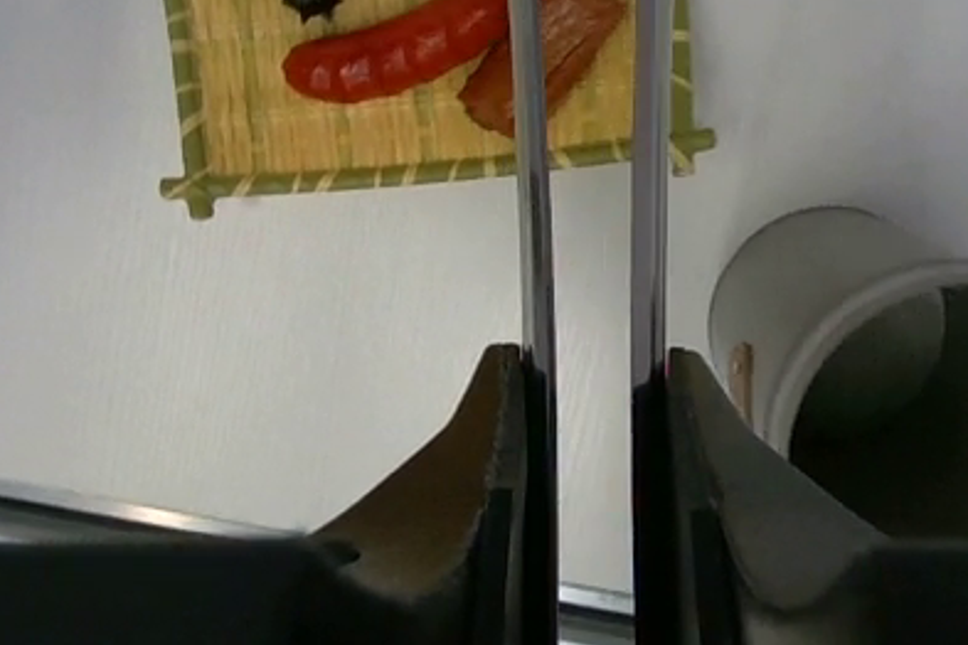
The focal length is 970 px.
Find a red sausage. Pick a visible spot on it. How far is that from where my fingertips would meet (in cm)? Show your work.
Where the fingertips would meet: pixel (604, 373), depth ~ 14.9 cm
Red sausage: pixel (373, 62), depth ~ 37.5 cm
Ahead = object depth - fingertip depth = 37.5 - 14.9 = 22.6 cm
Right of the fingertips ~ -9.3 cm
Down from the fingertips ~ -9.1 cm
Total distance = sqrt(ahead**2 + right**2 + down**2) = sqrt(22.6**2 + (-9.3)**2 + (-9.1)**2) = 26.1 cm
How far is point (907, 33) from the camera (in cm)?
40.9
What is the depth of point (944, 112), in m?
0.41
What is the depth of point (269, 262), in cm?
41.5
